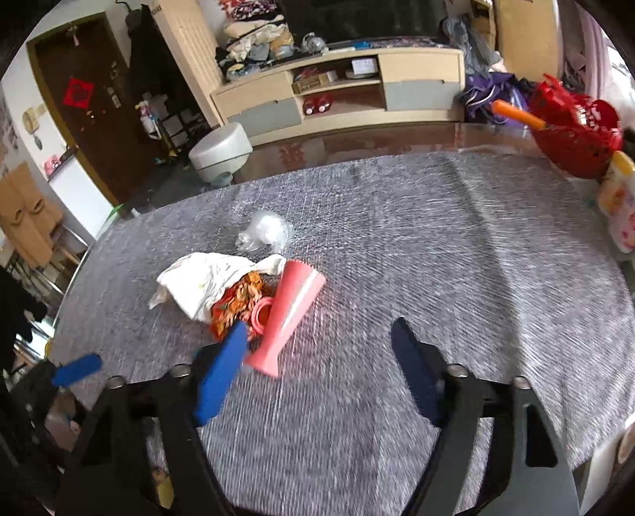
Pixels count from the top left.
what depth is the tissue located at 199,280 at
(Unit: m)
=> Estimated at 0.198 m.
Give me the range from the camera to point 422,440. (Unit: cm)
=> Estimated at 11.9 cm.
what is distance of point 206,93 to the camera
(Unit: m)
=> Point 206,93 sits about 1.116 m away.
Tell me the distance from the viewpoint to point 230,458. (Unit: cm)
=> About 13.6 cm from the camera.
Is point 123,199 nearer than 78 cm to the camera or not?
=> No
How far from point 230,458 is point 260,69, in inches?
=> Around 68.6 in.
